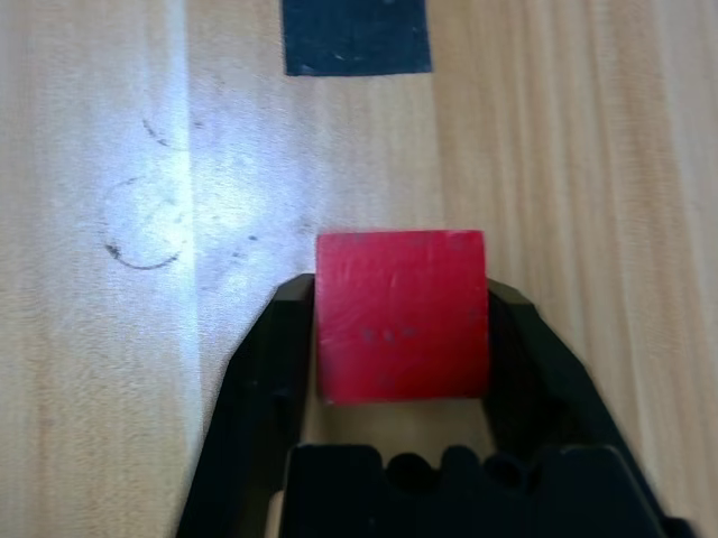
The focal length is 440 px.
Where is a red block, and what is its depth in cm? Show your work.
Position in the image: (402, 296)
Edge pixels: (318, 319), (487, 315)
Apparent size = √((487 - 318)² + (319 - 315)²) = 169 px
True size ≈ 4.1 cm
Distance from the camera = focal length · true size / apparent size = 440 · 4.1 / 169 = 10.7 cm
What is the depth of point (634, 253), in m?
0.15
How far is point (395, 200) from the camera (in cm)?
14.7
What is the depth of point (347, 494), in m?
0.06
